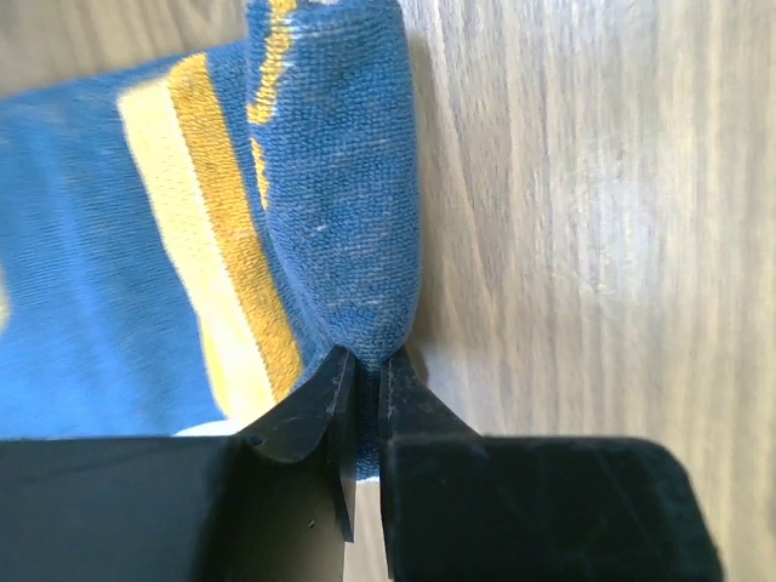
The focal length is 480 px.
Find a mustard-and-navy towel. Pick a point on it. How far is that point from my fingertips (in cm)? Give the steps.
Where the fingertips would meet: at (372, 349), depth ≈ 14.9 cm
Mustard-and-navy towel: at (209, 209), depth ≈ 13.7 cm
Ahead = object depth − fingertip depth = 13.7 − 14.9 = -1.2 cm
Right of the fingertips ≈ -4.7 cm
Down from the fingertips ≈ -4.2 cm
Straight-line distance = √(ahead² + right² + down²) = √((-1.2)² + (-4.7)² + (-4.2)²) = 6.4 cm
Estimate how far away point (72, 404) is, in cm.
18.5
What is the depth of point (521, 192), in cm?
14.0
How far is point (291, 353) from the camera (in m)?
0.151
